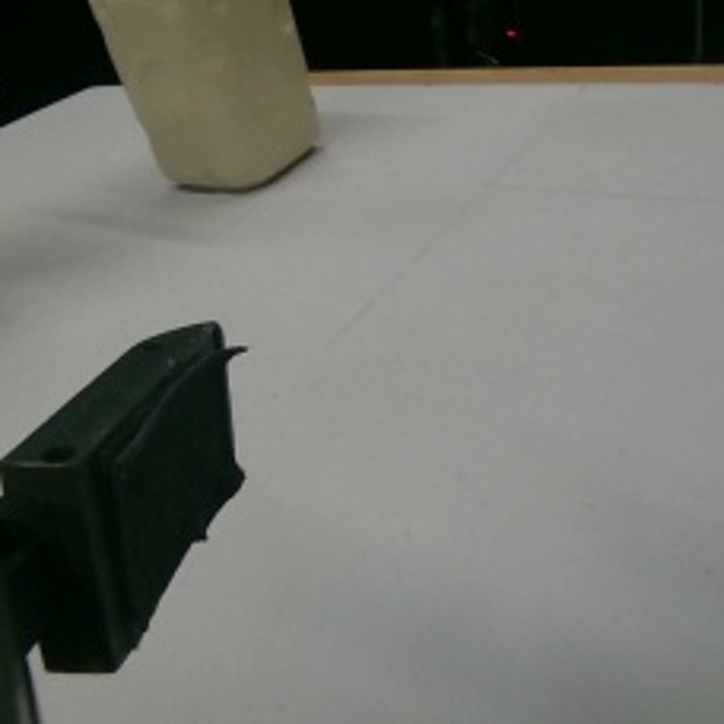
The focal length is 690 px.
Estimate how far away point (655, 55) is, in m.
1.608
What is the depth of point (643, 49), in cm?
162.0
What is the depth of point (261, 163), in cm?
38.2
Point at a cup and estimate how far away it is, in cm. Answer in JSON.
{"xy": [198, 26], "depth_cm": 33.4}
